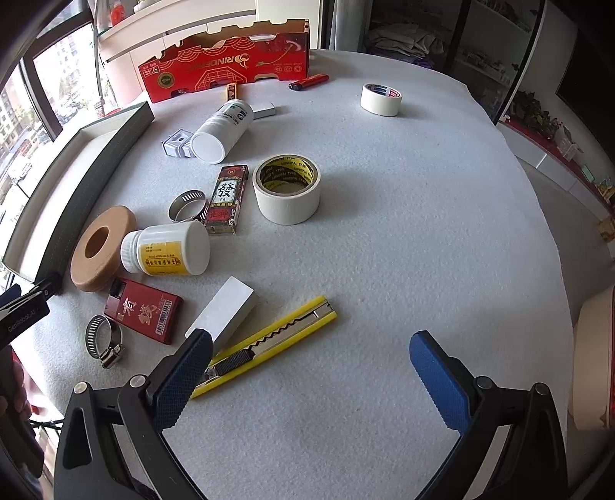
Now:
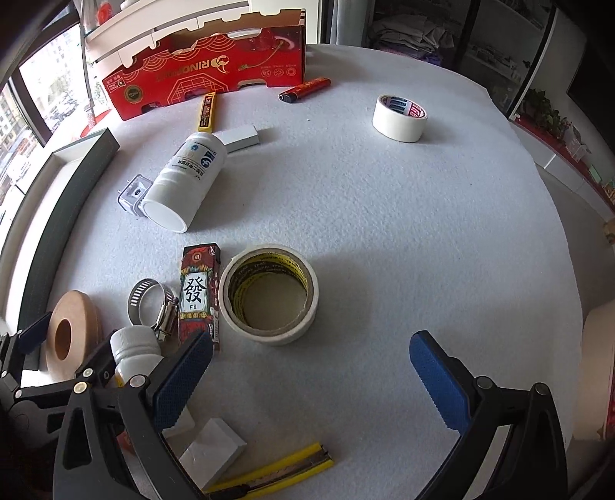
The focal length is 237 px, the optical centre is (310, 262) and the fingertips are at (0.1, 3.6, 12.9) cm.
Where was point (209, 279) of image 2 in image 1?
[238, 184]
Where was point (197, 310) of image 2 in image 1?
[225, 201]
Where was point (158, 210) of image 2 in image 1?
[206, 143]
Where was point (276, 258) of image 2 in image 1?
[292, 163]
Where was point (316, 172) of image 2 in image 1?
[316, 131]
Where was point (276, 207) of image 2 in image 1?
[289, 148]
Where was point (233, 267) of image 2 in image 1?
[262, 165]
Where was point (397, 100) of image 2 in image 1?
[379, 87]
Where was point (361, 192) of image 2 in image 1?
[349, 142]
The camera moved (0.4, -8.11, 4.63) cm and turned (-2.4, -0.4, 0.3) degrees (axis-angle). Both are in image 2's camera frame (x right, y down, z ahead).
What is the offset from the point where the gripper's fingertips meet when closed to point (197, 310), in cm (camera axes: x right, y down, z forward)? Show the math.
Same point in image 1: (225, 201)
Lens distortion: too large to triangulate
Estimated depth ~ 12.2 cm
Right of the camera ~ -6.4 cm
Down from the camera ~ 2.7 cm
Offset = (right, down, depth) - fingertips = (-6.4, 2.7, 12.2) - (0.1, 3.6, 12.9) = (-6.5, -0.9, -0.7) cm
Between the fingers? no
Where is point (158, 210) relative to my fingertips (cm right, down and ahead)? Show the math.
Same point in image 1: (206, 143)
Lens distortion: too large to triangulate
Estimated depth ~ 12.7 cm
Right of the camera ~ -9.7 cm
Down from the camera ~ -3.3 cm
Offset = (right, down, depth) - fingertips = (-9.7, -3.3, 12.7) - (0.1, 3.6, 12.9) = (-9.8, -6.9, -0.2) cm
Between the fingers? no
